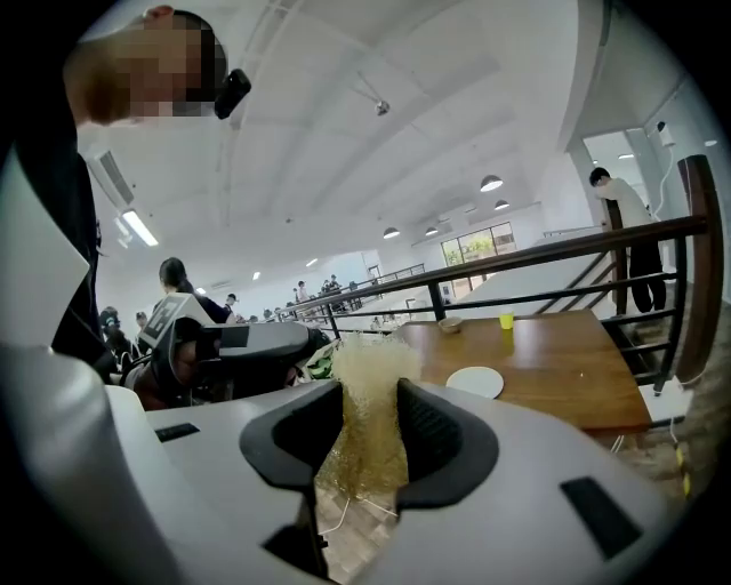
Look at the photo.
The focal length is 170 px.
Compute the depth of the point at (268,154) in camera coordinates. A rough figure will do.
approximately 2.2 m
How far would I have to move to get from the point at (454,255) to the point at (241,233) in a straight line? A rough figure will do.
approximately 7.0 m
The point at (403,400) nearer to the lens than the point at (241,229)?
yep
